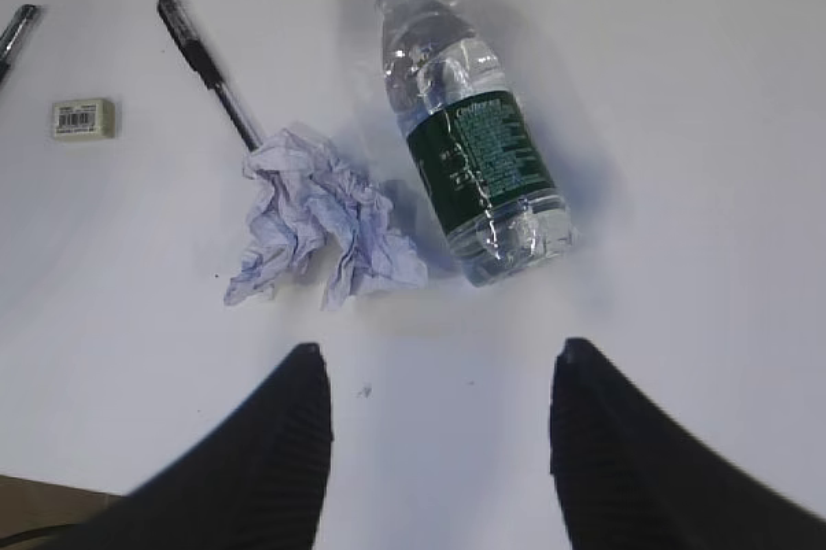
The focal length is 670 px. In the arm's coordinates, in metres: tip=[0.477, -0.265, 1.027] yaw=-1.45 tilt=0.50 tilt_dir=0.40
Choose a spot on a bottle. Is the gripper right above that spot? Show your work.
Bottle: pixel (501, 210)
Where the gripper would land: (494, 292)
Gap right in the picture ≈ 0.006 m
Gap up in the picture ≈ 0.041 m
Picture right, in the arm's axes = (cos(yaw), sin(yaw)) = (cos(-1.45), sin(-1.45)) = (0.121, -0.993)
Picture up, in the arm's axes = (-sin(yaw), cos(yaw)) = (0.993, 0.121)
Move = gap right × picture right + gap up × picture up = 0.006 × (0.121, -0.993) + 0.041 × (0.993, 0.121) = (0.041, -0.001) m
New position = tip + move = (0.477, -0.265) + (0.041, -0.001) = (0.518, -0.266) m
Length of the move = √(0.041² + (-0.001)²) = 0.041 m
Lined up (within 0.02 m)? 0.041 ≥ 0.02, so no
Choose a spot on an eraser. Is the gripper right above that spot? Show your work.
Eraser: pixel (80, 121)
Where the gripper would land: (494, 292)
Gap right in the picture ≈ -0.242 m
Gap up in the picture ≈ 0.100 m
Picture right, in the arm's axes = (cos(yaw), sin(yaw)) = (cos(-1.45), sin(-1.45)) = (0.121, -0.993)
Picture up, in the arm's axes = (-sin(yaw), cos(yaw)) = (0.993, 0.121)
Move = gap right × picture right + gap up × picture up = -0.242 × (0.121, -0.993) + 0.100 × (0.993, 0.121) = (0.070, 0.252) m
New position = tip + move = (0.477, -0.265) + (0.070, 0.252) = (0.547, -0.013) m
Length of the move = √(0.070² + 0.252²) = 0.262 m
Lined up (within 0.02 m)? 0.262 ≥ 0.02, so no
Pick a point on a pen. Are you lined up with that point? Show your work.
Pen: pixel (181, 29)
Where the gripper would land: (494, 292)
Gap right in the picture ≈ -0.183 m
Gap up in the picture ≈ 0.154 m
Picture right, in the arm's axes = (cos(yaw), sin(yaw)) = (cos(-1.45), sin(-1.45)) = (0.121, -0.993)
Picture up, in the arm's axes = (-sin(yaw), cos(yaw)) = (0.993, 0.121)
Move = gap right × picture right + gap up × picture up = -0.183 × (0.121, -0.993) + 0.154 × (0.993, 0.121) = (0.131, 0.200) m
New position = tip + move = (0.477, -0.265) + (0.131, 0.200) = (0.608, -0.065) m
Length of the move = √(0.131² + 0.200²) = 0.239 m
Lined up (within 0.02 m)? 0.239 ≥ 0.02, so no
